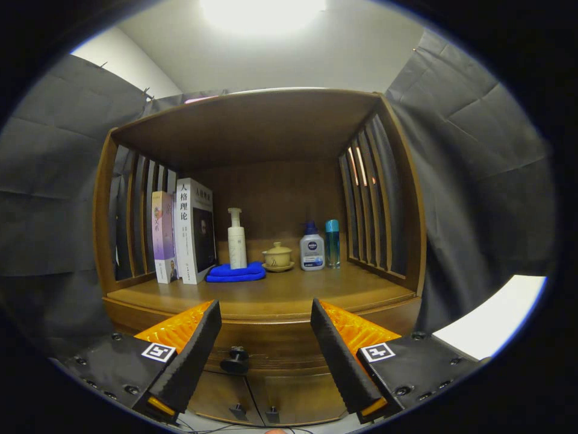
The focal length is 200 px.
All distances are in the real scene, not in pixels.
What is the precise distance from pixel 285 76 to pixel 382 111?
8.671 ft

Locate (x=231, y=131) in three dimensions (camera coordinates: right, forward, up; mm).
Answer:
(-123, 387, 220)

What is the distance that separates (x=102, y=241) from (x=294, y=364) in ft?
1.365

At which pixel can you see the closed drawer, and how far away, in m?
(266, 343), 0.214 m

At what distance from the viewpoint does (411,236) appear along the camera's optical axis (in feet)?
0.854

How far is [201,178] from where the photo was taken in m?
0.604

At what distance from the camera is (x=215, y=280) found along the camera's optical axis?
0.397 meters

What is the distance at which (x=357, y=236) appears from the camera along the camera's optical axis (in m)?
0.501

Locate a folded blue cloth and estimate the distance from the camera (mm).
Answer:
(236, 272), 417 mm

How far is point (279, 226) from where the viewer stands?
1.950 ft

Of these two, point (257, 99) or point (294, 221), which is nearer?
point (257, 99)

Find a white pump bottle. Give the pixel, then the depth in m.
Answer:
(236, 239), 0.483 m

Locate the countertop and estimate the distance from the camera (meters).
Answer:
(266, 295), 0.321 meters

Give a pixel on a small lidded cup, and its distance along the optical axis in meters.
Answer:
[277, 255], 0.486 meters

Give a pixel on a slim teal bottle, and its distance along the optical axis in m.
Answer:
(332, 242), 0.502 m

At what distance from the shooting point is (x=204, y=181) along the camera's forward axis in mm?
604

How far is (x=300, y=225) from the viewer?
1.955ft

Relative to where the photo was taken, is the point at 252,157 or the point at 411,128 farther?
the point at 411,128

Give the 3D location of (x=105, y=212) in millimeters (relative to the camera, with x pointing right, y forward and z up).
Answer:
(-352, 257, 16)

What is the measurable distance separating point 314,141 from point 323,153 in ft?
0.296

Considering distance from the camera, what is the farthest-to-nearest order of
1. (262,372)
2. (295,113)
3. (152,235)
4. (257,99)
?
(152,235) → (295,113) → (257,99) → (262,372)

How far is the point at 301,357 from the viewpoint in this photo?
0.212 meters

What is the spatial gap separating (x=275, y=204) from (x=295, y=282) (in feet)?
0.964
